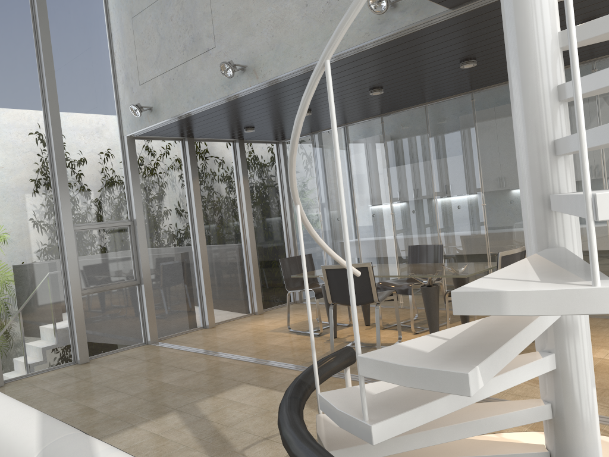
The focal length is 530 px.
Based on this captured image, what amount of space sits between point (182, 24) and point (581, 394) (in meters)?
5.20

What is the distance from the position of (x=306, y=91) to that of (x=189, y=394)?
142 inches

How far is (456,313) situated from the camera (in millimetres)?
1281

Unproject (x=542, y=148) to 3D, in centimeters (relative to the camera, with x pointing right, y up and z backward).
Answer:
(89, 30, -197)

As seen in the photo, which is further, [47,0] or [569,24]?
[47,0]

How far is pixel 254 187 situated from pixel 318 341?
10.5 feet

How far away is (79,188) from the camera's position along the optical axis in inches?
250

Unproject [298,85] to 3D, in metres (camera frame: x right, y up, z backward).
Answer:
(-0.06, 1.39, -5.13)

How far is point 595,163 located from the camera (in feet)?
18.0

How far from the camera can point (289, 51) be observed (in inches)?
181

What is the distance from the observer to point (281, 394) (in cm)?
429

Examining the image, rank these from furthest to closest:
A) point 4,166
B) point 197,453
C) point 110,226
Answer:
point 110,226, point 4,166, point 197,453

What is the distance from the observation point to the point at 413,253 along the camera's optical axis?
6.49 meters

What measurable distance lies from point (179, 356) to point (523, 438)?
3.97m

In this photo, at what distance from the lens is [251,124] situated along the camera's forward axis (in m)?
6.88

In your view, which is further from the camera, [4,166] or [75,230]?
[75,230]

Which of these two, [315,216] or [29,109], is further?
[315,216]

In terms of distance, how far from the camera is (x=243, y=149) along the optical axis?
8084 mm

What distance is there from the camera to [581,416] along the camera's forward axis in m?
1.98

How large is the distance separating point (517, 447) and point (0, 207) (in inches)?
221

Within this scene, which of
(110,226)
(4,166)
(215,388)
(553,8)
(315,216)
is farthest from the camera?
(315,216)

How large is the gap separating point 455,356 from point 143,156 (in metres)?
6.27

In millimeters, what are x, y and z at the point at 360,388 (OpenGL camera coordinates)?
(166, -473, -1557)
